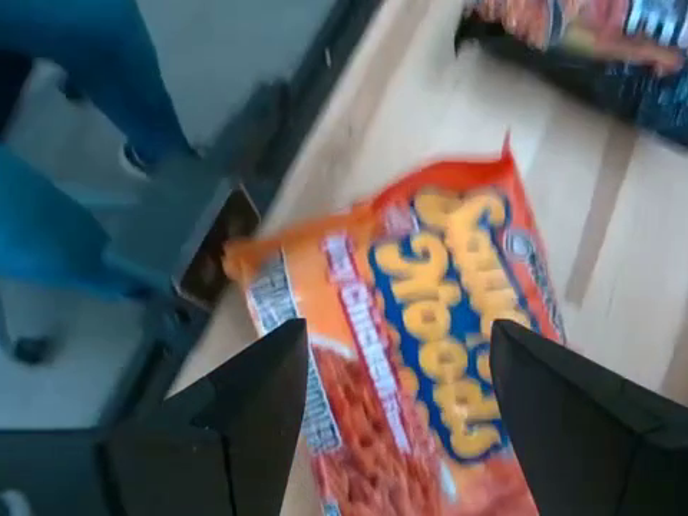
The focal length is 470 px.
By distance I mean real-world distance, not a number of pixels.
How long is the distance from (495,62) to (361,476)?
196 millimetres

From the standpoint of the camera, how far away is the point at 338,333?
14.6cm

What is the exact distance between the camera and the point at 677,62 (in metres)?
0.183

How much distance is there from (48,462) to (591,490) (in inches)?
2.72

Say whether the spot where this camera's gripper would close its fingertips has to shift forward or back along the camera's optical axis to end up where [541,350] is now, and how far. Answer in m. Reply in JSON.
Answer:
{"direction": "back", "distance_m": 0.023}

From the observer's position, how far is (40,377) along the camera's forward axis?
187 millimetres

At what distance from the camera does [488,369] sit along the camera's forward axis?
143 millimetres

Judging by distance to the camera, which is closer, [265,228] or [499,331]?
[499,331]

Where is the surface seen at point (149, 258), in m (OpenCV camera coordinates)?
(-0.061, 0.000, 0.149)

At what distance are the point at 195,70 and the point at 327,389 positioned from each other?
168 millimetres

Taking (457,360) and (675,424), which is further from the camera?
(457,360)

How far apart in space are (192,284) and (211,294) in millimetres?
19

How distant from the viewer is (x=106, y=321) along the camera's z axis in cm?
19.3

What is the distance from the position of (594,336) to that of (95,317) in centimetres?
20.9

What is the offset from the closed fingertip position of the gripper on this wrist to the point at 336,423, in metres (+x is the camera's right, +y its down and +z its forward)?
(-0.017, 0.032, 0.034)

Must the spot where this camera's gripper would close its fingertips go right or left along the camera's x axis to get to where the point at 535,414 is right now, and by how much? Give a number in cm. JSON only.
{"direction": "right", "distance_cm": 2.0}

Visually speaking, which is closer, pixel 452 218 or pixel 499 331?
pixel 499 331

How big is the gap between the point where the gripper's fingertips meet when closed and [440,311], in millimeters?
41

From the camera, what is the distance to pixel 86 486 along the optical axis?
0.037 metres

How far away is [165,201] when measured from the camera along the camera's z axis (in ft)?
0.500

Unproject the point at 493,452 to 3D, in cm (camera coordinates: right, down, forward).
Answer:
(4.5, 5.9, 13.8)

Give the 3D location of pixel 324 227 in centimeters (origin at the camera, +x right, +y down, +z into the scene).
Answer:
(-0.6, -1.1, 16.1)

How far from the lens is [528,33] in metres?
0.200

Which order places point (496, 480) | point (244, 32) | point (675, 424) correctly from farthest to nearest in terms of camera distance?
point (244, 32) → point (496, 480) → point (675, 424)

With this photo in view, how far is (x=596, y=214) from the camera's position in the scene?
0.684ft

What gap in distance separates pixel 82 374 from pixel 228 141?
0.110 meters

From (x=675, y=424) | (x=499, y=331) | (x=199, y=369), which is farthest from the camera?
(x=199, y=369)
